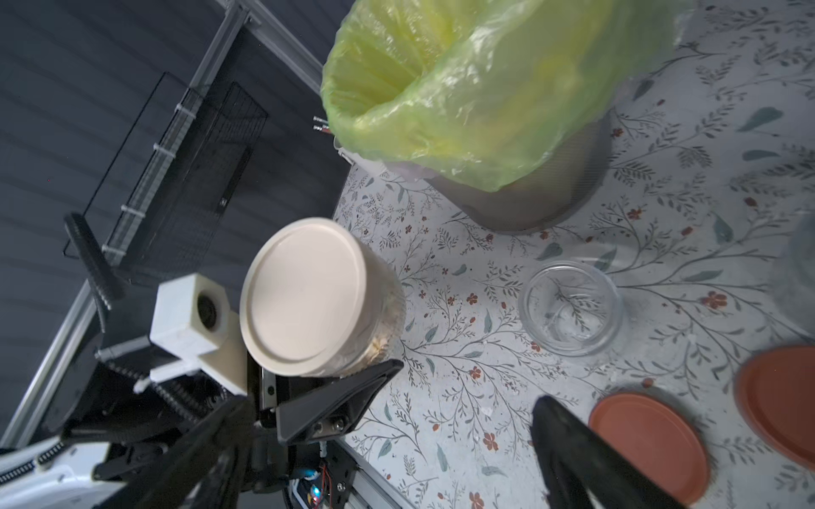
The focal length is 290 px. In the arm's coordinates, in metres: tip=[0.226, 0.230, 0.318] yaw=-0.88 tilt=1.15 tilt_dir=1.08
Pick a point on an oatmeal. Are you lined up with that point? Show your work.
Oatmeal: pixel (381, 348)
Going straight down, the gripper lands at: (589, 428)
Offset right in the image ≈ -0.051 m
Offset up in the image ≈ 0.036 m
Image right, in the arm's axes = (cos(yaw), sin(yaw)) = (cos(-0.88), sin(-0.88)) = (0.637, -0.771)
Image up, in the arm's axes = (-sin(yaw), cos(yaw)) = (0.771, 0.637)
Move = offset right × image right + offset up × image up = -0.051 × (0.637, -0.771) + 0.036 × (0.771, 0.637) = (-0.005, 0.062) m
Goal = tip + move = (0.226, 0.230) + (-0.005, 0.062) = (0.221, 0.292) m
Distance to move = √((-0.005)² + 0.062²) = 0.062 m
Lined up (within 0.02 m)? 0.062 ≥ 0.02, so no
